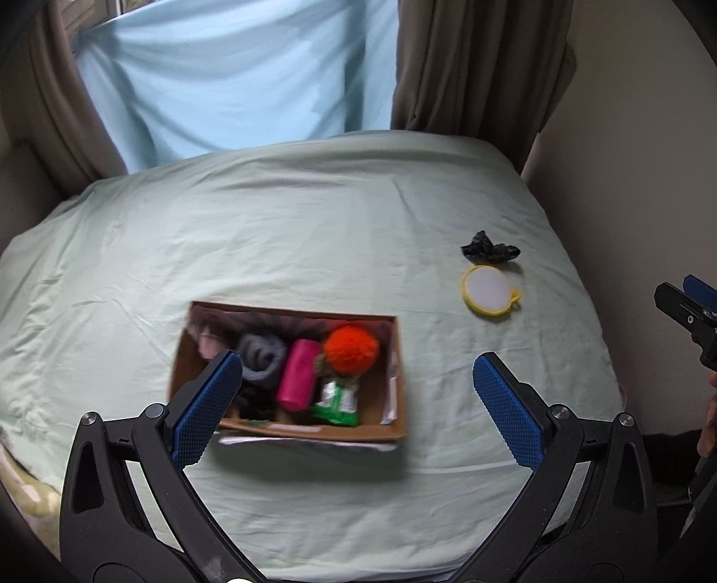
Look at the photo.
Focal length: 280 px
Tell me the distance from the viewpoint to the orange pom-pom at (351,349).
a) 6.8 in b) 13.8 in c) 3.3 in d) 1.6 in
b
Kindly provide the distance between the crumpled black cloth at (491,251) and the orange pom-pom at (351,349).
a) 7.3 in b) 3.6 in c) 14.8 in
c
Which is closest to the camera between the pink roll at (297,375) and the crumpled black cloth at (491,251)?
a) the pink roll b) the crumpled black cloth
a
Compare the depth of the bed at (314,215) and the green packet at (339,402); which is closer to the camera?
a) the bed b) the green packet
b
How much is the distance from the pink roll at (297,375) to the cardboard box at (399,399)?
a) 1.0 in b) 3.0 in c) 1.7 in d) 5.4 in
d
